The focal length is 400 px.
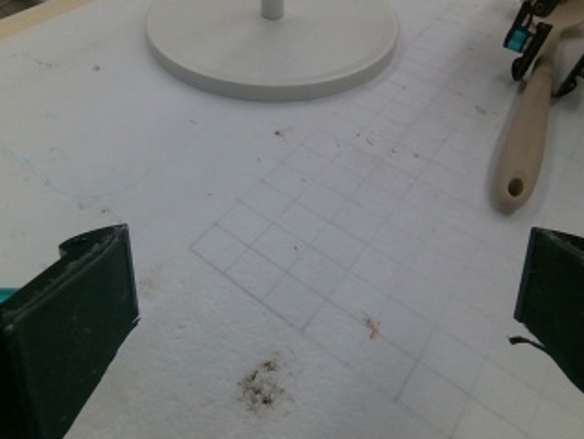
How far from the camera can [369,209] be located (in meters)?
0.225

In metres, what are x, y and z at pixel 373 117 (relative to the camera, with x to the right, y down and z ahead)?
(0.056, -0.070, 0.275)

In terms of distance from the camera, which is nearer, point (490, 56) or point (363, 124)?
point (363, 124)

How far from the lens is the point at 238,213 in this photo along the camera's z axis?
0.219 m

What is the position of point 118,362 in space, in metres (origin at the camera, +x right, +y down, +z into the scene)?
(-0.073, 0.060, 0.167)

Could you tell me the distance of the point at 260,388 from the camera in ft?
0.539

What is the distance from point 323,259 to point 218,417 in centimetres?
8.7

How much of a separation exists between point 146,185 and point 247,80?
0.342 ft

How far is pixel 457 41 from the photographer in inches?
13.43

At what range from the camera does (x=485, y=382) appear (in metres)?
0.170

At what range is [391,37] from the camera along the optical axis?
1.052 ft

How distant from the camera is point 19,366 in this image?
0.055m

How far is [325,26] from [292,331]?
25.6 cm

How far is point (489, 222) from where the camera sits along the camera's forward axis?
0.223 metres

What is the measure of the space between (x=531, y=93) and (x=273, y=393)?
0.258 meters

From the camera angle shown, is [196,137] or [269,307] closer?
[269,307]

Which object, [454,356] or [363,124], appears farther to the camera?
[363,124]
